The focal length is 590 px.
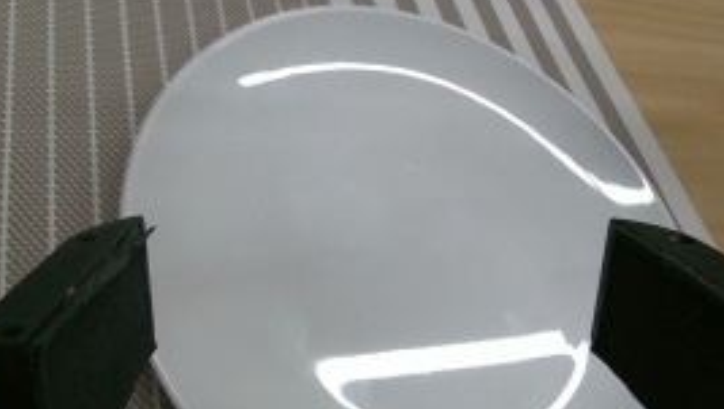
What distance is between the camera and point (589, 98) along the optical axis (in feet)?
0.954

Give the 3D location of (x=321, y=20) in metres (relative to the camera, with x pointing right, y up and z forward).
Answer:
(-0.016, 0.071, 0.228)

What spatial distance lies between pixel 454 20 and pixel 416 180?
0.102 metres

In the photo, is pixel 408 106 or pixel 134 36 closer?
pixel 134 36

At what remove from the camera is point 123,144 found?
0.623ft

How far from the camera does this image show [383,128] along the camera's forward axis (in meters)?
0.234

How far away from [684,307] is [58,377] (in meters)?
0.078

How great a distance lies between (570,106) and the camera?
0.252 m

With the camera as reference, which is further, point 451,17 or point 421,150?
point 451,17

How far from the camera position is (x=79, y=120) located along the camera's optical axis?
0.189m

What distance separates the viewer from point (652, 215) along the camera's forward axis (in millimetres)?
240

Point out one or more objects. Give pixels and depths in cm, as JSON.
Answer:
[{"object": "plate", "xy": [386, 261], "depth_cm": 20.2}]

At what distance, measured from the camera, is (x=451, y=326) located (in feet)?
0.650

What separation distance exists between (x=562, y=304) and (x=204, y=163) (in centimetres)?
13.7

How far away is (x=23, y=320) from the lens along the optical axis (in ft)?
0.204

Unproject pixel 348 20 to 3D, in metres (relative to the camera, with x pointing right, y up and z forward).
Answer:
(-0.006, 0.073, 0.234)

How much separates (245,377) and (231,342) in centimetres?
1.1

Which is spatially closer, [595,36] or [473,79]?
[473,79]
